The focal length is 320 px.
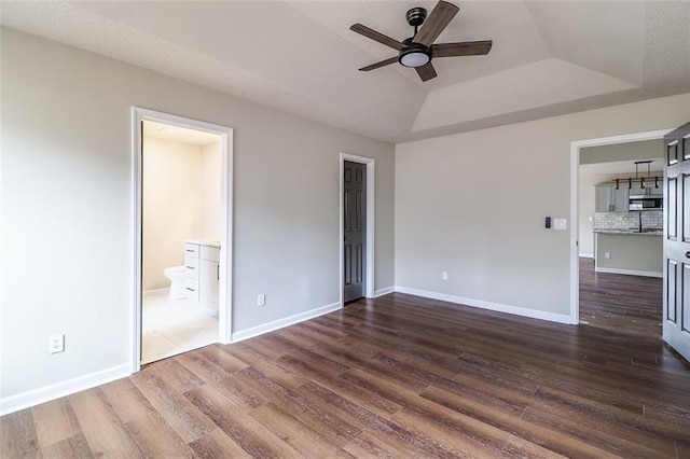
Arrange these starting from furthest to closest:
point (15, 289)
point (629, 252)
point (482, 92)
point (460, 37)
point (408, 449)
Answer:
1. point (629, 252)
2. point (482, 92)
3. point (460, 37)
4. point (15, 289)
5. point (408, 449)

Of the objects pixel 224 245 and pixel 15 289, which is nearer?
pixel 15 289

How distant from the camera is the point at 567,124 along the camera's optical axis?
390cm

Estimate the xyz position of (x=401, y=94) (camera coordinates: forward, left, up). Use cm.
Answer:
(390, -69, 164)

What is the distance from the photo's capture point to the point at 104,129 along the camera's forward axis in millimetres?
2498

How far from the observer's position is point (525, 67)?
3.37 m

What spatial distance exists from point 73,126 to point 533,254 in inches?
195

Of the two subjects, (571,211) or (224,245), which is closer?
(224,245)

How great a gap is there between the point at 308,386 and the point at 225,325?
1258 mm

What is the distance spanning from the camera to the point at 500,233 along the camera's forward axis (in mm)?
4461

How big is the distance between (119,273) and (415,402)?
2.51 meters

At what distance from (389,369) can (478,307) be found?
2418 millimetres

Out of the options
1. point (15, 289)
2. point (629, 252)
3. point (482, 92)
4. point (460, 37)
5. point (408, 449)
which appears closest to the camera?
point (408, 449)

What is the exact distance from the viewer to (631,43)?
8.11ft

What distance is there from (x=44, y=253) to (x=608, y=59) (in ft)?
15.6

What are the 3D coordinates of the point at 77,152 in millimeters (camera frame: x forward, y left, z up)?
(2381, 1988, 572)

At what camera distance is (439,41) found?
2945 mm

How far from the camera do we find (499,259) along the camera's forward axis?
447cm

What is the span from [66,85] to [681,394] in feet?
16.5

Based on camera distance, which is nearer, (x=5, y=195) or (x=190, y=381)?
(x=5, y=195)

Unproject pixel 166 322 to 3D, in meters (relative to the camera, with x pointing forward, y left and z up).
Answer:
(3.87, 2.15, -1.12)

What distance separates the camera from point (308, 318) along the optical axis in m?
4.12

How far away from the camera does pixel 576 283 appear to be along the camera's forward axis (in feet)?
12.8
